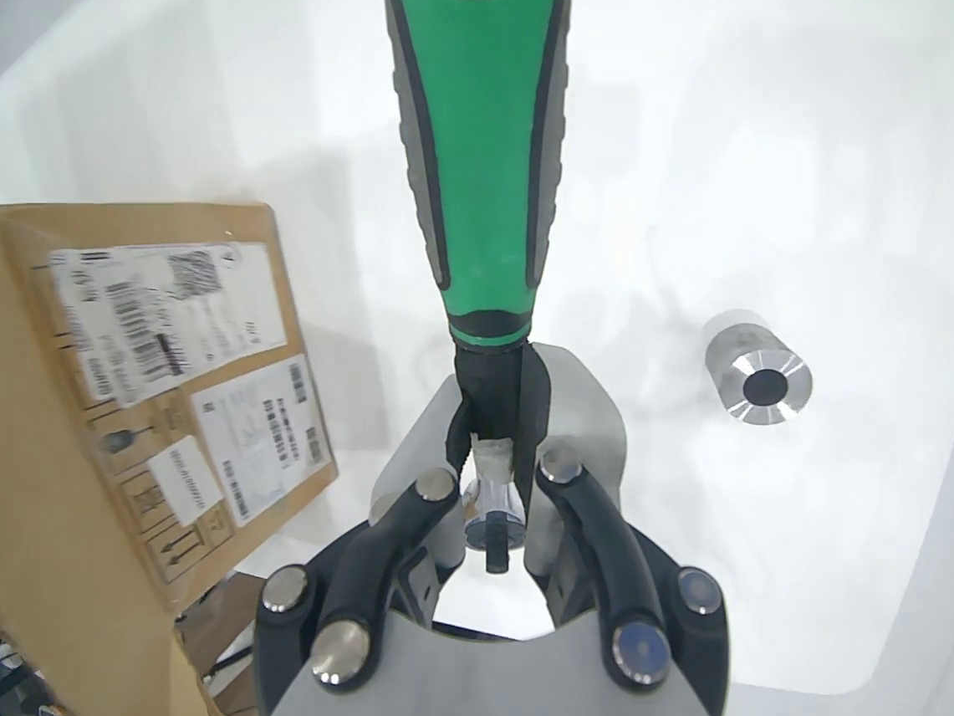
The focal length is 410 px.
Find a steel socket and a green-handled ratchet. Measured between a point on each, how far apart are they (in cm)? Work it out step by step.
Steel socket: pixel (759, 381), depth ≈ 18.4 cm
Green-handled ratchet: pixel (482, 167), depth ≈ 6.9 cm
Difference in the image plane ≈ 13.1 cm
Depth difference = 18.4 - 6.9 = 11.5 cm
Distance = √(difference in the image plane² + depth difference²) = √(13.1² + 11.5²) = 17.4 cm
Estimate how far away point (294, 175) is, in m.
0.283
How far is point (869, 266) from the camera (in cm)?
19.5
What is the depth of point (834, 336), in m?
0.210
